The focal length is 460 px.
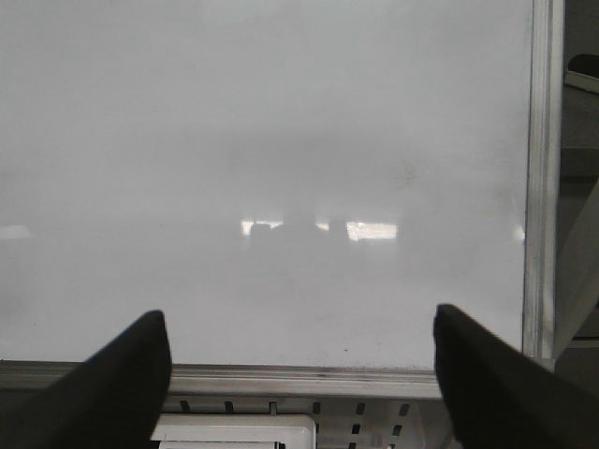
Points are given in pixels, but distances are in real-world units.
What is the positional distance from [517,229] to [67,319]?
29.9 centimetres

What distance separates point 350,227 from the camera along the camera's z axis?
0.987 ft

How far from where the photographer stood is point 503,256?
0.30 meters

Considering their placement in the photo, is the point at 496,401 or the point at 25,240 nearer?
the point at 496,401

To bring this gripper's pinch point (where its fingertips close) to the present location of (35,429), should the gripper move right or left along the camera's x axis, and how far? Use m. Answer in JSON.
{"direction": "left", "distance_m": 0.039}

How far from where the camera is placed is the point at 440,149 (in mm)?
298

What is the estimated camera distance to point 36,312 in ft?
0.99

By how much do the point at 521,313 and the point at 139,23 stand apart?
30.9 cm

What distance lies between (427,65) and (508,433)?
0.26 m

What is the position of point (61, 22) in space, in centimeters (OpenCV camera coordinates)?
(-15.3, -12.1, 29.2)

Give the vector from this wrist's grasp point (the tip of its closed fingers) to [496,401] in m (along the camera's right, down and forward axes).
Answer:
(0.034, 0.002, -0.034)

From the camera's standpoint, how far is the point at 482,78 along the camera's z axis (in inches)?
11.64

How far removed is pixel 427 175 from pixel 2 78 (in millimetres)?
279

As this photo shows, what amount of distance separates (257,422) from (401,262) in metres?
0.23

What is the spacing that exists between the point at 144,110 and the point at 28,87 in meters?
0.07

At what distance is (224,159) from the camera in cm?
29.8

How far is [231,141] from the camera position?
0.30 m

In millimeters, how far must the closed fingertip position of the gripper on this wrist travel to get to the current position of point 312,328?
192

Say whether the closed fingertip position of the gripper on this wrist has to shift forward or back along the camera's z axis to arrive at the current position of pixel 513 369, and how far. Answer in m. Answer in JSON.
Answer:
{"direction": "back", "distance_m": 0.034}

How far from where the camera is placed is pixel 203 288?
0.990ft

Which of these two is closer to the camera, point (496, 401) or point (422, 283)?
point (496, 401)

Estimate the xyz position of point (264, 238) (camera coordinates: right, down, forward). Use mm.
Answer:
(-26, 16, 301)

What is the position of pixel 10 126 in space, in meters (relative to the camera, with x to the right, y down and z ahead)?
(-0.187, -0.056, 0.295)

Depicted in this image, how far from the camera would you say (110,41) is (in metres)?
0.29

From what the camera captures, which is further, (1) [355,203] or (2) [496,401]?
(1) [355,203]
